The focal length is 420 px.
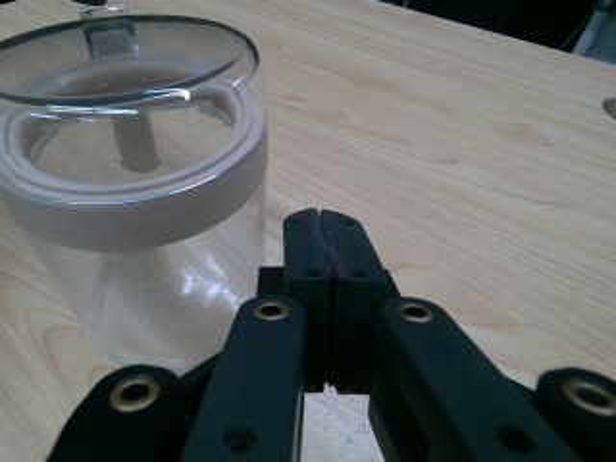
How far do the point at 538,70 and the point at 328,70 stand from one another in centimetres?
18.6

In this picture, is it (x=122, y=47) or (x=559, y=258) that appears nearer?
(x=122, y=47)

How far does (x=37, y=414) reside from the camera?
0.477ft

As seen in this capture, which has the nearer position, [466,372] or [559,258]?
[466,372]

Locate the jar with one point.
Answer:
(122, 174)

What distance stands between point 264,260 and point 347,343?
4.94 inches

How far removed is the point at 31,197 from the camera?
0.313 feet

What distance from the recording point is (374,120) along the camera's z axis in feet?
0.980

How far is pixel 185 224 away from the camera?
106mm

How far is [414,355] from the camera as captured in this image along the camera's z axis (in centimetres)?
6.3

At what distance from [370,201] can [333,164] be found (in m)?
0.037

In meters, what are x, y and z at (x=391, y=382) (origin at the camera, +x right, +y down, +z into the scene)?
(0.014, 0.026, 0.073)

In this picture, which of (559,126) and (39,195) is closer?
(39,195)

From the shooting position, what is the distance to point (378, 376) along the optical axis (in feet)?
0.256

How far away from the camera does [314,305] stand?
3.15 inches

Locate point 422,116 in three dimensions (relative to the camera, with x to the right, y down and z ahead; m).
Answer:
(0.082, -0.083, 0.307)

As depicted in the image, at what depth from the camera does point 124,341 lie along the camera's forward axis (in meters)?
0.163

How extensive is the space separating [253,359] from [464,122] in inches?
11.39
